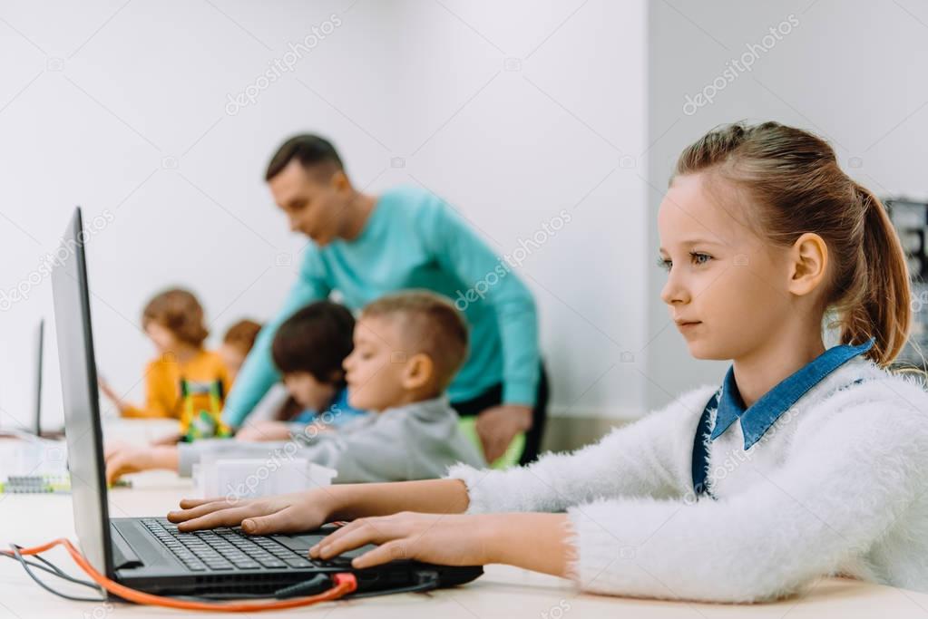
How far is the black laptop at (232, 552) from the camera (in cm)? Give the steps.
Opposite edges: (70, 218), (473, 580)
Real size ≈ 39.0 cm
Size in the image = √((473 - 70)² + (580 - 218)²) = 542 px
Focal length ≈ 970 px
Depth = focal length · real size / size in the image = 970 · 39.0 / 542 = 69.8 cm
